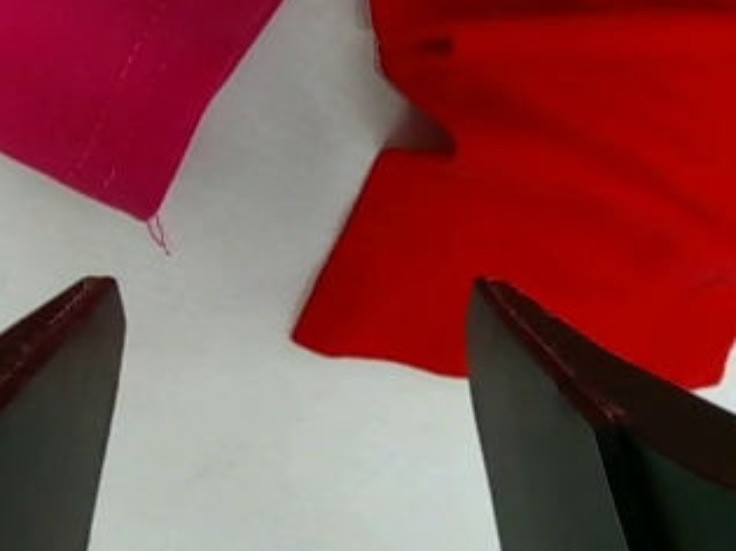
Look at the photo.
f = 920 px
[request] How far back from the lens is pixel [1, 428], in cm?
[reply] 9.2 centimeters
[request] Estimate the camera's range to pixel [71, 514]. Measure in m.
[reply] 0.120 meters
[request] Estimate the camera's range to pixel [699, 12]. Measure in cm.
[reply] 21.6 centimeters
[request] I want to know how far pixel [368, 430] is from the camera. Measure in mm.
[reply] 284 millimeters
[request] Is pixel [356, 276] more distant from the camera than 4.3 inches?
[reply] yes
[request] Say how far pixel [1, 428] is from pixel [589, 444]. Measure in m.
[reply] 0.058 meters
